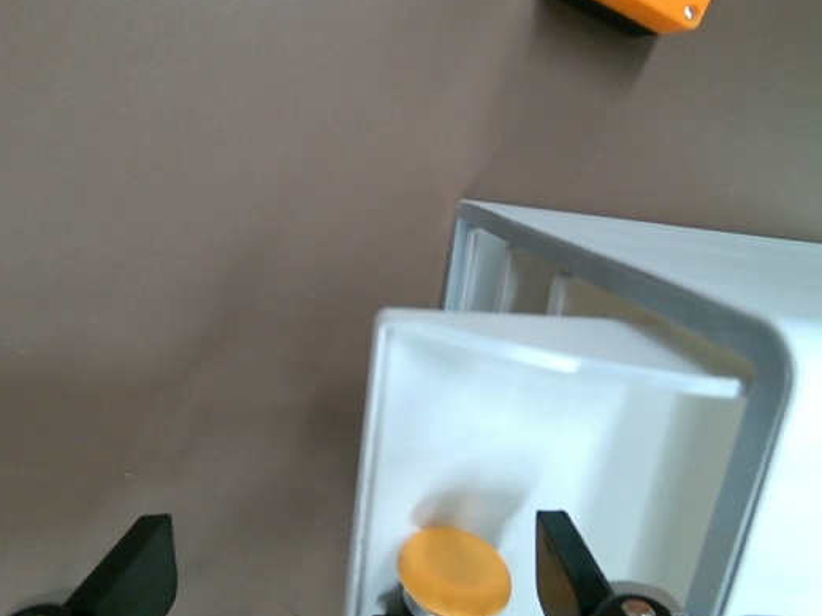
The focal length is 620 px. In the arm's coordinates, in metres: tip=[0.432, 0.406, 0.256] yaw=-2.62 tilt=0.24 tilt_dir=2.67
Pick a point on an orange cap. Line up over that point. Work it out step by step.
Orange cap: pixel (455, 574)
Where the gripper would land: (321, 270)
Error right in the image ~ 0.033 m
Error up in the image ~ -0.037 m
Image right, in the arm's axes = (cos(yaw), sin(yaw)) = (cos(-2.62), sin(-2.62)) = (-0.867, -0.498)
Image up, in the arm's axes = (-sin(yaw), cos(yaw)) = (0.498, -0.867)
Move = error right * image right + error up * image up = 0.033 * (-0.867, -0.498) + (-0.037) * (0.498, -0.867) = (-0.047, 0.016) m
Target = tip + move = (0.432, 0.406) + (-0.047, 0.016) = (0.385, 0.422) m
Length of the move = sqrt((-0.047)**2 + 0.016**2) = 0.050 m
Lined up already (within 0.02 m)? 0.050 >= 0.02, so no
